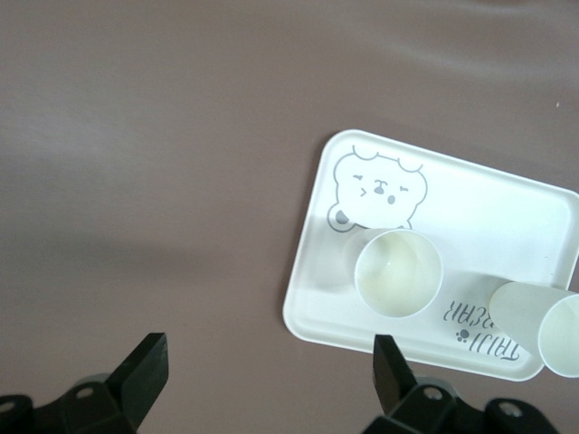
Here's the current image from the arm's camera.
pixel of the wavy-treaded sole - not in view
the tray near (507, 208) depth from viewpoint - 0.38 m
